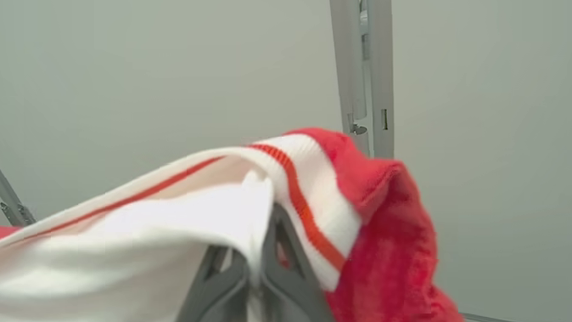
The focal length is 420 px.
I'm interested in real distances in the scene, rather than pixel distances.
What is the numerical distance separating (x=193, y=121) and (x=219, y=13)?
0.577 ft

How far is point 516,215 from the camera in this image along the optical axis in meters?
0.548

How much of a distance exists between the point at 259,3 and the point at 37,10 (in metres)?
0.375

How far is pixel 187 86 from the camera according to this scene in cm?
60.4

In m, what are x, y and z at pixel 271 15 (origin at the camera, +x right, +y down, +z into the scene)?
(-0.019, -0.173, 0.509)

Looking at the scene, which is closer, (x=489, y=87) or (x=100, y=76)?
(x=489, y=87)

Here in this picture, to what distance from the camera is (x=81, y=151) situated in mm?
762

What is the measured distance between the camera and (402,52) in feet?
1.597

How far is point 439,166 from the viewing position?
1.798 feet

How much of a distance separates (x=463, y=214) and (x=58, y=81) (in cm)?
67.0

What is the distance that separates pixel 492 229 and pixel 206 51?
0.446 m

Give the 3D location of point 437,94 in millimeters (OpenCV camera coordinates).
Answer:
(170, -74, 499)

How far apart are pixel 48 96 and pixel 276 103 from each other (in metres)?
0.443

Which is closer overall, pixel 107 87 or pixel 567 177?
pixel 567 177

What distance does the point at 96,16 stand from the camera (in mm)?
590

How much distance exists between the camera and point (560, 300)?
59.4 cm

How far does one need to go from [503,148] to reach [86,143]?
669 mm

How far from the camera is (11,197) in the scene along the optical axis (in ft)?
3.049

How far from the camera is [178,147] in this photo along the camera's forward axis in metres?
0.675

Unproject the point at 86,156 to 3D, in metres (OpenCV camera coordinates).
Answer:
(-0.383, -0.009, 0.766)
